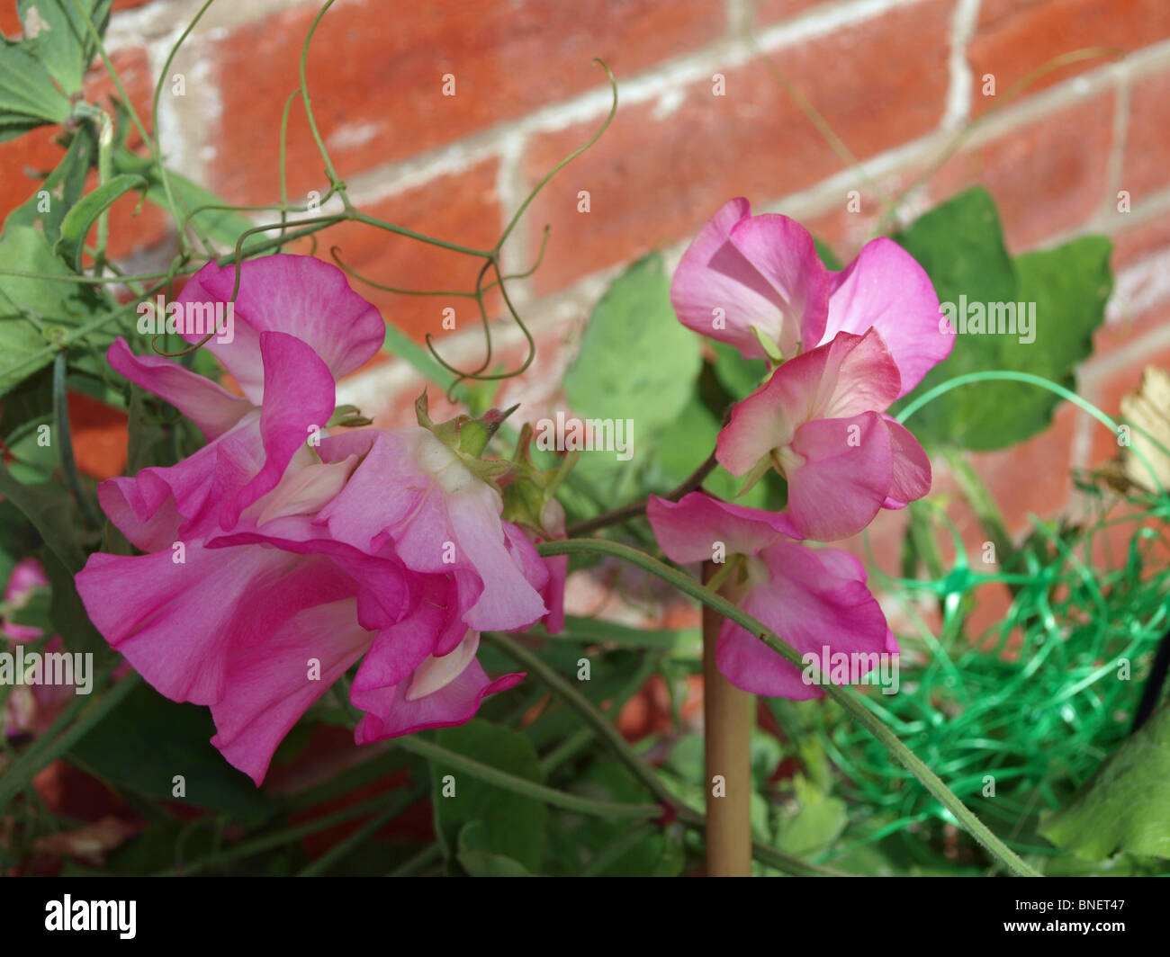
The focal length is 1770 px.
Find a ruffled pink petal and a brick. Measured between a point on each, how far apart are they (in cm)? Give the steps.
Ruffled pink petal: pixel (200, 607), depth ≈ 35.2 cm
Brick: pixel (417, 260), depth ≈ 63.4 cm
Offset across the image ≈ 10.5 cm
Depth offset = 63.4 - 35.2 = 28.2 cm
Straight-line distance = sqrt(offset across the image^2 + depth offset^2) = sqrt(10.5^2 + 28.2^2) = 30.1 cm
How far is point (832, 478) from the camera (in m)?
0.360
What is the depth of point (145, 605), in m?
0.350
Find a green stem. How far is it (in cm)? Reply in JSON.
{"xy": [796, 661], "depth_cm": 35.4}
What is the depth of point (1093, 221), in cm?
88.1
